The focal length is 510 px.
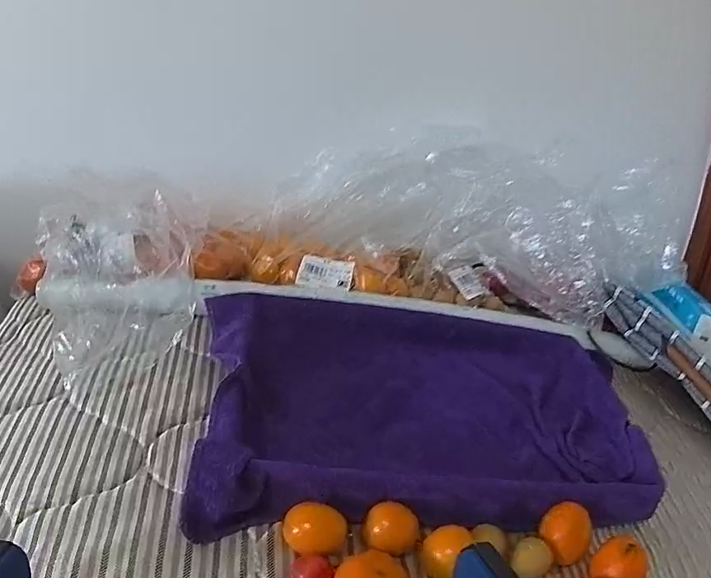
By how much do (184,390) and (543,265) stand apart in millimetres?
409

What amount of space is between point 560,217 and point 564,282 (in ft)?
0.235

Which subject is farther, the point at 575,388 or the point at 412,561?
the point at 575,388

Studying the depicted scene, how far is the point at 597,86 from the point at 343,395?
54.9cm

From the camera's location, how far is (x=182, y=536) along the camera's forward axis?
0.250m

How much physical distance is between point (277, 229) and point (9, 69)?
377mm

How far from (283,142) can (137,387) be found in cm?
32.8

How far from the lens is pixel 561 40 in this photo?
565mm

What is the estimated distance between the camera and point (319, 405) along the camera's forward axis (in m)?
0.372

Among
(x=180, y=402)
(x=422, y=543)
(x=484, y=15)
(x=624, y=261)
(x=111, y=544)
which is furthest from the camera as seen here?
(x=484, y=15)

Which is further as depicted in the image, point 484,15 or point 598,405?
point 484,15

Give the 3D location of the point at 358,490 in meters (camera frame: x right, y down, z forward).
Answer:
(0.004, 0.114, 0.274)

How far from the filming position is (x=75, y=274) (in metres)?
0.372

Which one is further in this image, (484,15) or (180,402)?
(484,15)

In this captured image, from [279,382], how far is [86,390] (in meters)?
0.154

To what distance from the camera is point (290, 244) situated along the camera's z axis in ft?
1.814

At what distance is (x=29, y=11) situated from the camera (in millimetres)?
432

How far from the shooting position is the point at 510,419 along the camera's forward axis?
0.393 m

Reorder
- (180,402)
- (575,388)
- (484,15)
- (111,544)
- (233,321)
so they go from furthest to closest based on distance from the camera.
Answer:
1. (484,15)
2. (575,388)
3. (233,321)
4. (180,402)
5. (111,544)

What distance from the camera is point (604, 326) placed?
1.867 ft

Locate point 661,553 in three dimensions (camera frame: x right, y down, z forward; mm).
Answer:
(251, 178, 301)

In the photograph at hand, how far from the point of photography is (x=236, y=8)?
49.0 cm

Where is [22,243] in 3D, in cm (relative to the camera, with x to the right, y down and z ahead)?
(-41.1, -7.7, 54.2)
